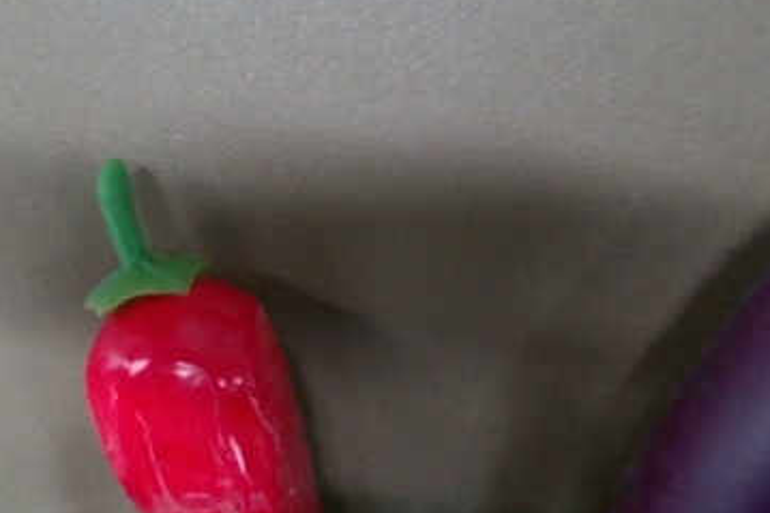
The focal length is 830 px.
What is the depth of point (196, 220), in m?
0.139
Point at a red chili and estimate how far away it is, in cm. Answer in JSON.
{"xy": [211, 477], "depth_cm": 12.6}
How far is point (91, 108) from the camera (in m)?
0.135
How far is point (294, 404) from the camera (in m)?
0.136
